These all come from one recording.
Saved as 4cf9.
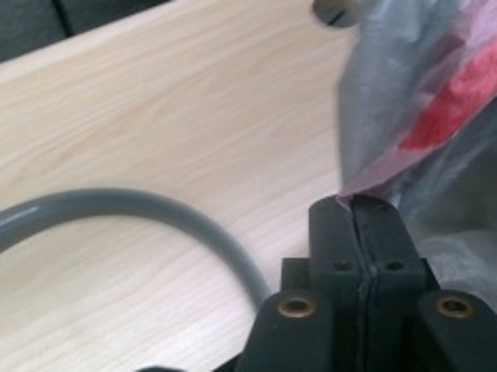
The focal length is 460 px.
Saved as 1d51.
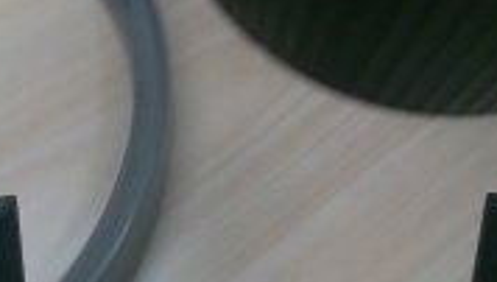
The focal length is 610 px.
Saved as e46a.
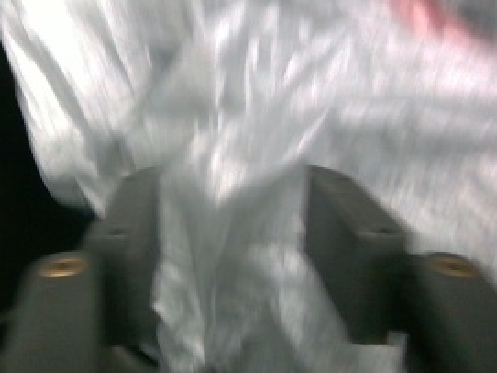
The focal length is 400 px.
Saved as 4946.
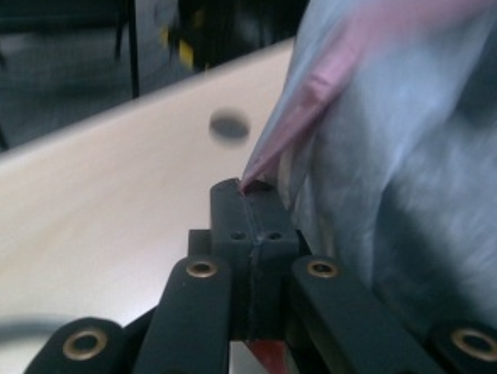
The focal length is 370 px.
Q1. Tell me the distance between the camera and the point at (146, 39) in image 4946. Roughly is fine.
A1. ~149cm.

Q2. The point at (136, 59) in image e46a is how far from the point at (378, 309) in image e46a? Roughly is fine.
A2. ~12cm.

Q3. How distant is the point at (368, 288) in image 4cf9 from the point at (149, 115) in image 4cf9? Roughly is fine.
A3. ~34cm.

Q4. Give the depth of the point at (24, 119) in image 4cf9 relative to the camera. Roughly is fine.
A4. ~39cm.

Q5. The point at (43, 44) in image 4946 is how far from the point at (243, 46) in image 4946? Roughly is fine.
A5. ~79cm.

